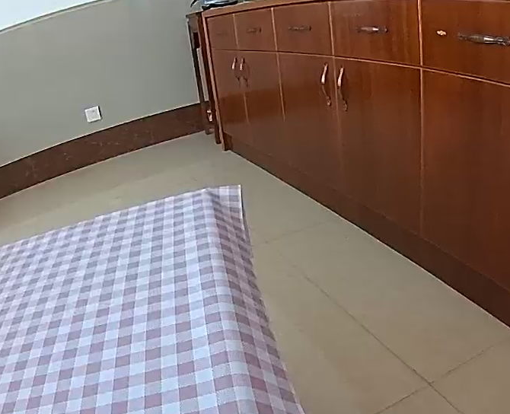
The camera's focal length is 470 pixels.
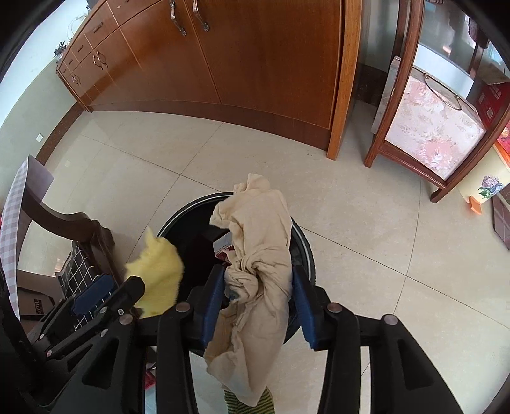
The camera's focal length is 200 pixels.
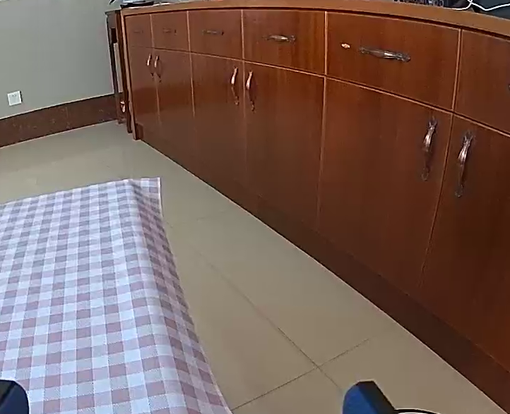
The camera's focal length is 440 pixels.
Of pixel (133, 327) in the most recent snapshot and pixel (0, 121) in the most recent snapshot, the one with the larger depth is pixel (0, 121) in the most recent snapshot.
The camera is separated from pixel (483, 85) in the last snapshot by seventy-two centimetres.
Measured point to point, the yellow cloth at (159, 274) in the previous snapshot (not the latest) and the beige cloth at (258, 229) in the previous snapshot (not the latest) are twelve centimetres apart.
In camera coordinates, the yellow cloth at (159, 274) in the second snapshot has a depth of seventeen centimetres.
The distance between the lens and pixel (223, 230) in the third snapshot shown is one hundred forty-eight centimetres.
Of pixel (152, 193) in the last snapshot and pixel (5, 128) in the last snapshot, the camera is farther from pixel (5, 128) in the last snapshot.
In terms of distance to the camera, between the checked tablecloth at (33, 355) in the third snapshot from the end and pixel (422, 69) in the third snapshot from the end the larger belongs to pixel (422, 69) in the third snapshot from the end.
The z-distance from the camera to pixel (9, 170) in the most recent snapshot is two hundred nine centimetres.
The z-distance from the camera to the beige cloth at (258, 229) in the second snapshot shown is twelve centimetres.
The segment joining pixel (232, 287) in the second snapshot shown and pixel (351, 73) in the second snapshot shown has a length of forty-four centimetres.
